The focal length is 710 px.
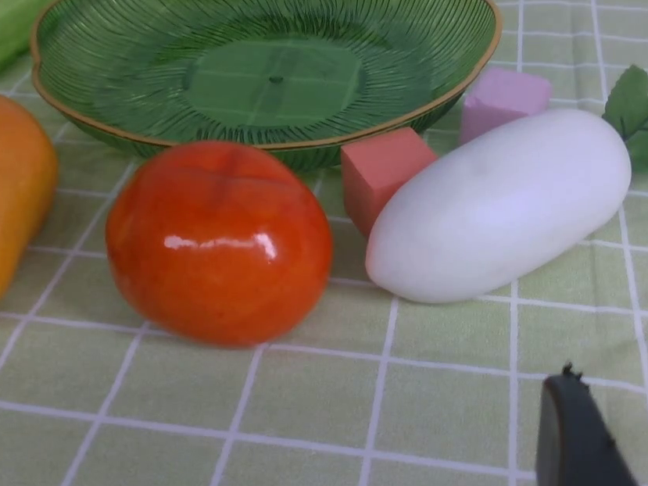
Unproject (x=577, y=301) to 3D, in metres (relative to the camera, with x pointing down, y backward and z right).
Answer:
(0.024, -0.281, 0.102)

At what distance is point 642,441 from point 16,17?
1.311ft

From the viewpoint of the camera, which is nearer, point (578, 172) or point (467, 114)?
point (578, 172)

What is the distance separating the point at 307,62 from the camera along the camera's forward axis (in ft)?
1.41

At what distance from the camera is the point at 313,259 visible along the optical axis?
0.840 ft

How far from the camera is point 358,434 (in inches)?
9.57

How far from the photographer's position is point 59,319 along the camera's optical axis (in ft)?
0.96

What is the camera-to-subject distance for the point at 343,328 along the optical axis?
0.28 metres

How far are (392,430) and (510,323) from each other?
6.8cm

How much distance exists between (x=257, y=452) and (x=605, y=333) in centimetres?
13.9

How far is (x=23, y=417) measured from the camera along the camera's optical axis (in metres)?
0.26

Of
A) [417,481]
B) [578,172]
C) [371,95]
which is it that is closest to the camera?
[417,481]

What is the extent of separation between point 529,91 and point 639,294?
0.372 ft

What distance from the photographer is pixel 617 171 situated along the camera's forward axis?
28.5 centimetres

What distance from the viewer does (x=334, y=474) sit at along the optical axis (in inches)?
9.18

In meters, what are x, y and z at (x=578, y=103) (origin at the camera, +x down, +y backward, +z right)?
(-0.078, -0.388, 0.141)

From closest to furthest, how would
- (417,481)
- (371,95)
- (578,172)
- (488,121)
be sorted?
(417,481) < (578,172) < (488,121) < (371,95)

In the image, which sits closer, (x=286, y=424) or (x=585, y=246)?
(x=286, y=424)

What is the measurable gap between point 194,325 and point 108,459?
0.05 m

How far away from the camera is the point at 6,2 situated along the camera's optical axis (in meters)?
0.43

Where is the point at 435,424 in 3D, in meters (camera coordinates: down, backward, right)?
(0.063, -0.244, 0.039)

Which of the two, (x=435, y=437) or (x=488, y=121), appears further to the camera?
(x=488, y=121)

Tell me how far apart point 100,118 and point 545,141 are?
0.22 metres
